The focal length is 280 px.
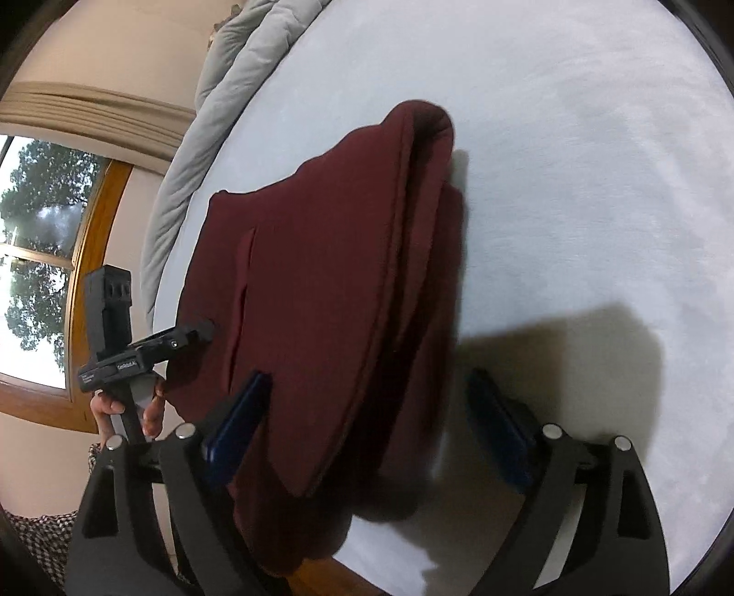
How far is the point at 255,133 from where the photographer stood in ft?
1.388

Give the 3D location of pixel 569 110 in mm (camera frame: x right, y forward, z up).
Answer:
(107, 94, 102)

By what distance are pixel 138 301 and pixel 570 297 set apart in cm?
150.8

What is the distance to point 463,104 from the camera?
0.477 feet

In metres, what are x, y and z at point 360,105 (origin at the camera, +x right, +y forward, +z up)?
(-0.009, 0.222, 0.188)

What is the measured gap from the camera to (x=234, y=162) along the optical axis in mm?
467

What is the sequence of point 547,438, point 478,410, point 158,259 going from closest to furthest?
point 547,438 → point 478,410 → point 158,259

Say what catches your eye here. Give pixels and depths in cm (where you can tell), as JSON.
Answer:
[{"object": "grey duvet", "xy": [220, 115], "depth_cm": 53.6}, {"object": "pants", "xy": [321, 284]}, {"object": "window", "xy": [37, 257]}]

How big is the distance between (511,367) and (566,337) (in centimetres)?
2.8

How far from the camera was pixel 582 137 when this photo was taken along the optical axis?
90mm

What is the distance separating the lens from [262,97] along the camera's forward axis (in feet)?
1.592

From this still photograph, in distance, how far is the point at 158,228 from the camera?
621 mm

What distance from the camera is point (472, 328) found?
12.2 centimetres

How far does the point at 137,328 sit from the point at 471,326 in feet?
4.840

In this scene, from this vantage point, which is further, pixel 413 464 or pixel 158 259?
pixel 158 259

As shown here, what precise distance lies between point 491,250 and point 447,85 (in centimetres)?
14.1

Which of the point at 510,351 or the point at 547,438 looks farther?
the point at 510,351

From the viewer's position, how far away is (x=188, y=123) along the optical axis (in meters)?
1.004
